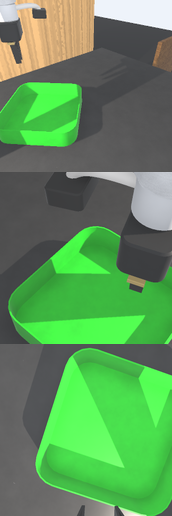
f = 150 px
Question: If I'm looking through this camera, how far away is the bin at (120, 432)?
1: 58.5 cm 2: 96.0 cm 3: 35.6 cm
Answer: 3

Question: Please estimate how far the bin at (120, 432) lies from point (42, 496).
1: 106.8 cm 2: 51.3 cm 3: 24.6 cm 4: 11.8 cm
Answer: 3

Question: What's the distance from my viewpoint to point (170, 475)?
1: 64.5 cm 2: 32.4 cm
Answer: 2

Question: Estimate how far from the lens point (27, 444) is.
1: 36.8 cm 2: 56.1 cm
Answer: 1

